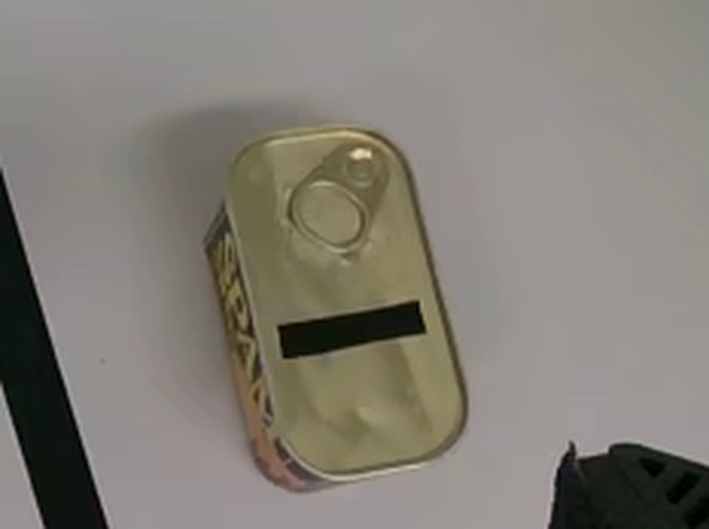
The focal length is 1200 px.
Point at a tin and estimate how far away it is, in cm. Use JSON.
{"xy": [317, 247], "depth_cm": 33.7}
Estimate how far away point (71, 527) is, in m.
0.35
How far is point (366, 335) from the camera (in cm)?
33.5
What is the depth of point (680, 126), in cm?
41.8
